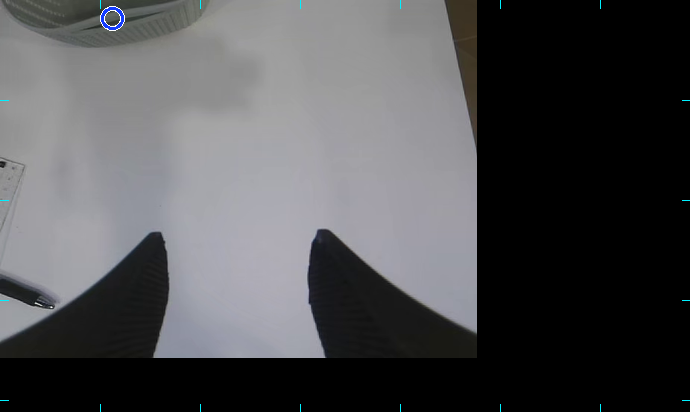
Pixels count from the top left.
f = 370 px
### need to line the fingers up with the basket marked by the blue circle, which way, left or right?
left

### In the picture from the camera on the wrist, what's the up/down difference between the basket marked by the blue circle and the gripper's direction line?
61 mm up

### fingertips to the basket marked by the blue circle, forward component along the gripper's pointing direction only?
153 mm

